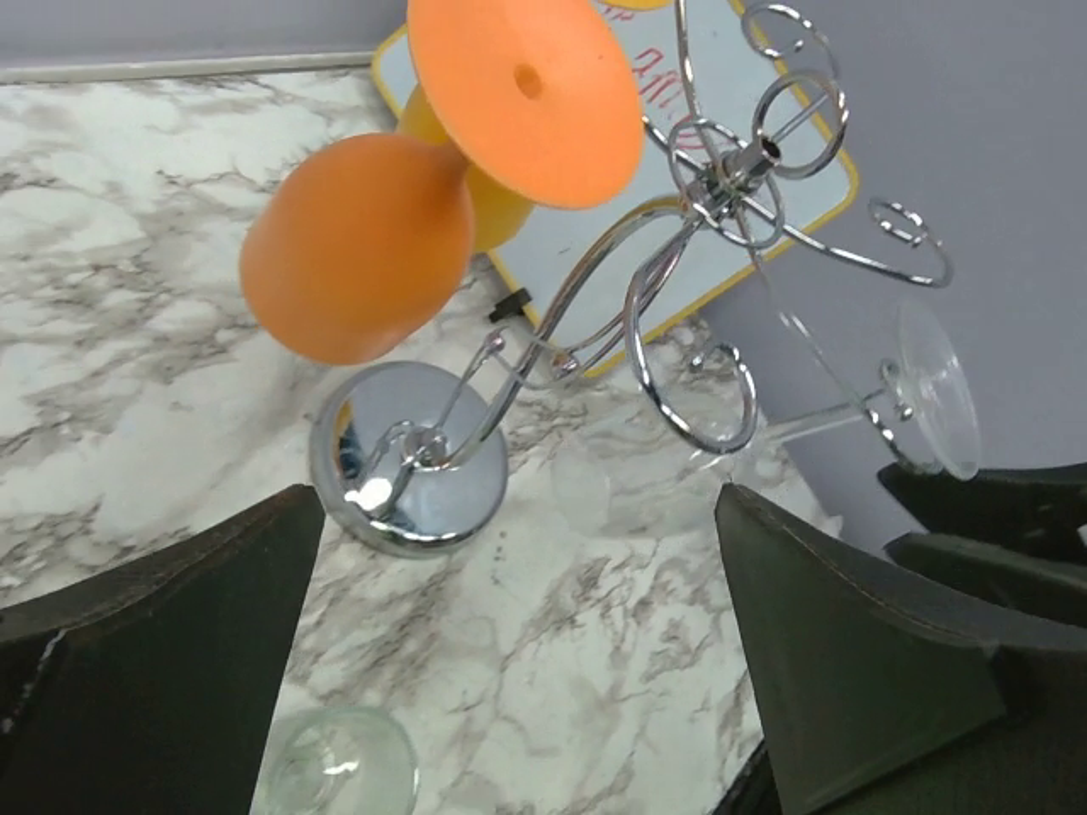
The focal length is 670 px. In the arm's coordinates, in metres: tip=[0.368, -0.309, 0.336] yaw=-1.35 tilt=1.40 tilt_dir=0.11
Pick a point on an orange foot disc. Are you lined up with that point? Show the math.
Orange foot disc: pixel (527, 80)
Where the gripper would land if lowered vertically: (246, 669)
Error right in the picture ≈ -0.013 m (measured parallel to the ground, though from here the point appears right of the landing spot)
Error up in the picture ≈ 0.112 m
Picture right, in the arm's axes = (cos(yaw), sin(yaw)) = (cos(-1.35), sin(-1.35)) = (0.219, -0.976)
Picture up, in the arm's axes = (-sin(yaw), cos(yaw)) = (0.976, 0.219)
Move = error right × picture right + error up × picture up = -0.013 × (0.219, -0.976) + 0.112 × (0.976, 0.219) = (0.106, 0.037) m
Target = tip + move = (0.368, -0.309) + (0.106, 0.037) = (0.474, -0.272) m
Distance to move = √(0.106² + 0.037²) = 0.112 m
Lined up (within 0.02 m)? 0.112 ≥ 0.02, so no
